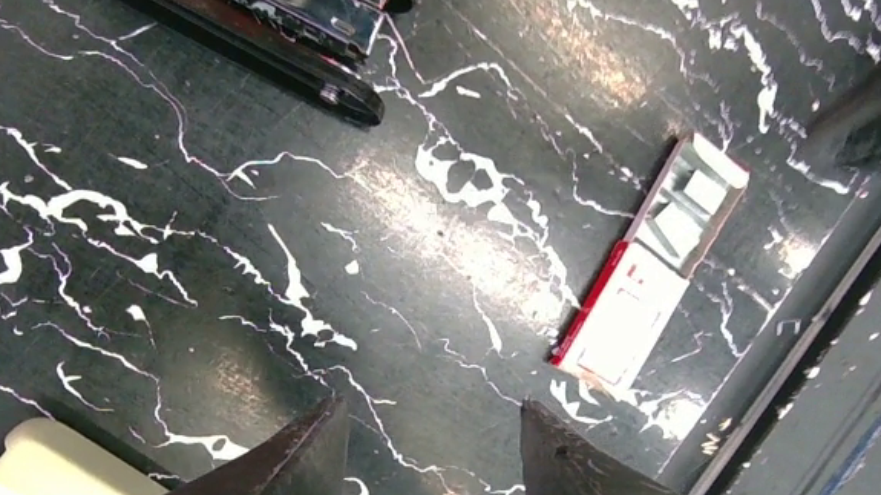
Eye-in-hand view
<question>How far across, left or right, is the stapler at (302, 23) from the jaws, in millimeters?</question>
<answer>49 to the left</answer>
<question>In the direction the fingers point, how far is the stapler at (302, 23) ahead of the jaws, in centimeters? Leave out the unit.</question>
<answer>14.5</answer>
